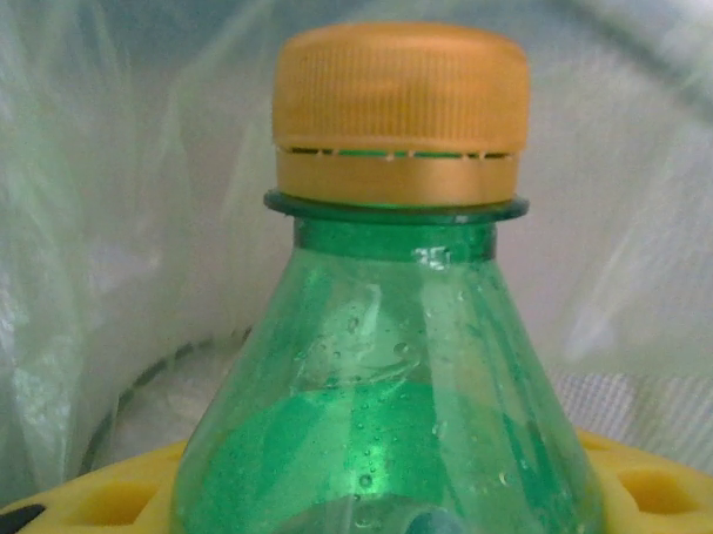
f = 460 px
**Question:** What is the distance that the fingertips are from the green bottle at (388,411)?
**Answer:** I'd put it at 3.8 centimeters.

